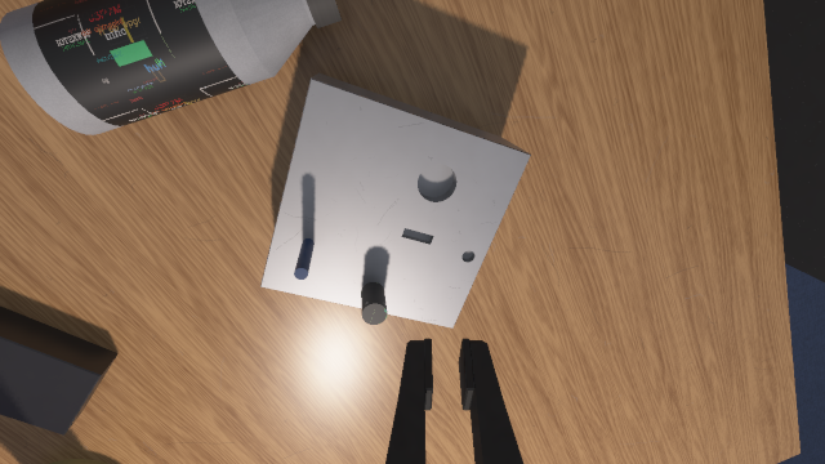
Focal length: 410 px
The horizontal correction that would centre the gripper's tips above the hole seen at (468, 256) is 0.05 m.
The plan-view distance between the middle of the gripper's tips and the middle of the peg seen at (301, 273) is 0.06 m.
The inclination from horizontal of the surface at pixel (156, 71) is 26°.
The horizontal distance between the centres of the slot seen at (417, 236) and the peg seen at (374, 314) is 0.05 m.
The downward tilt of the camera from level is 65°.
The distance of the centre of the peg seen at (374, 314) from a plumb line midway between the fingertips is 0.05 m.
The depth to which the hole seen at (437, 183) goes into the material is 0.01 m.
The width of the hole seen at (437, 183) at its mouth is 0.02 m.
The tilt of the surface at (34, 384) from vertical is 90°.
